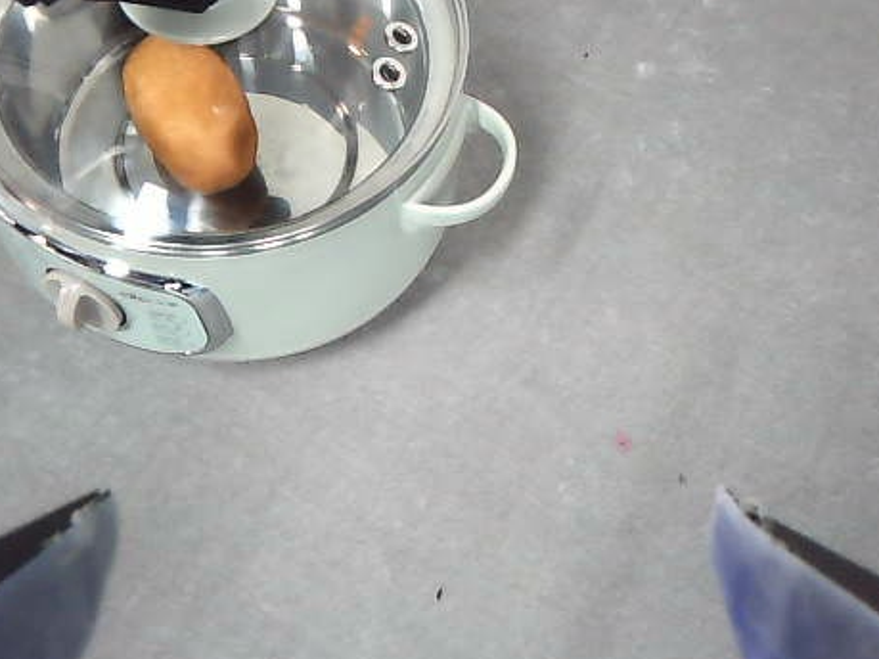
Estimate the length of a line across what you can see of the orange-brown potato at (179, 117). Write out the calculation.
Physical span ≈ 5.5 cm
Endpoints: (142, 136), (240, 87)
Span in pixels = √((240 − 142)² + (136 − 87)²) = 110 px
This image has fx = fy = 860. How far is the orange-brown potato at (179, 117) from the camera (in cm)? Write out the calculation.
Depth = focal length × physical span / span in pixels = 860 × 5.5 / 110 = 43.0 cm
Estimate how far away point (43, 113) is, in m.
0.460
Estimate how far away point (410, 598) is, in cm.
44.6
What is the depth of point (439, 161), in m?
0.408
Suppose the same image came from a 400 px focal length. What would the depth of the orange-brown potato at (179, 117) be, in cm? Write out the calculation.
Depth = focal length × physical span / span in pixels = 400 × 5.5 / 110 = 20.0 cm
